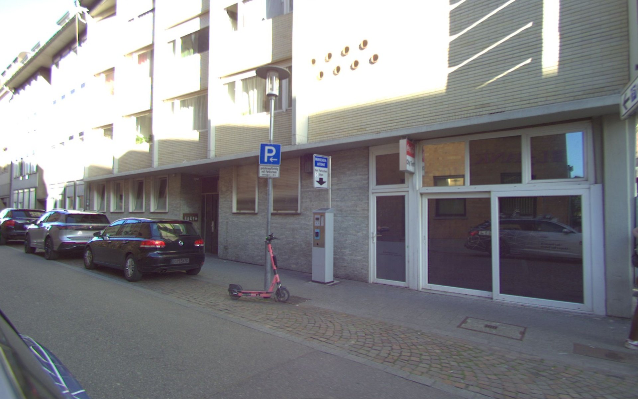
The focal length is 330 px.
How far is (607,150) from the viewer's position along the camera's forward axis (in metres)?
5.17

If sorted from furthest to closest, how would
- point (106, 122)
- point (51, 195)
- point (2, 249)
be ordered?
point (51, 195) → point (106, 122) → point (2, 249)

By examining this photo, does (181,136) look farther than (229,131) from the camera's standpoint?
Yes

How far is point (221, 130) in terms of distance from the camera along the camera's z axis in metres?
10.5

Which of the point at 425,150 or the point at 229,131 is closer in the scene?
the point at 425,150

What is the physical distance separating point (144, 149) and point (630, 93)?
590 inches

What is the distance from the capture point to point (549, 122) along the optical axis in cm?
571

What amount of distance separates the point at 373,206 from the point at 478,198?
214 centimetres

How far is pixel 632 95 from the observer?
13.5 feet

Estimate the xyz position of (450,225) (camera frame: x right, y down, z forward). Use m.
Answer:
(2.71, 0.54, 6.62)

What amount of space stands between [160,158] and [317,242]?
25.4ft

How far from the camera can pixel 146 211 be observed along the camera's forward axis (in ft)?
46.9

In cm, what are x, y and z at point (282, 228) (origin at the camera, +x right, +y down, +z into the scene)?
(-89, 82, 934)

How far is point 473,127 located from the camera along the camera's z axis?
241 inches

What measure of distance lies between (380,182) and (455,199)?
1.62 meters

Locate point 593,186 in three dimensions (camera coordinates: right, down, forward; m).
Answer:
(4.45, -0.18, 5.29)

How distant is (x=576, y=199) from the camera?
17.9ft

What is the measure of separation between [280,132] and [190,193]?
19.1 ft

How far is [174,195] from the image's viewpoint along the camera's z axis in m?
13.2

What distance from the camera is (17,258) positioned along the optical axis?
1121 centimetres

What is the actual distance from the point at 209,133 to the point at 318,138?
13.6 ft

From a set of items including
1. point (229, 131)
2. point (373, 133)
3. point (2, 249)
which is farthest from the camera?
point (2, 249)

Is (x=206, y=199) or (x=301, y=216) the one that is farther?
(x=206, y=199)
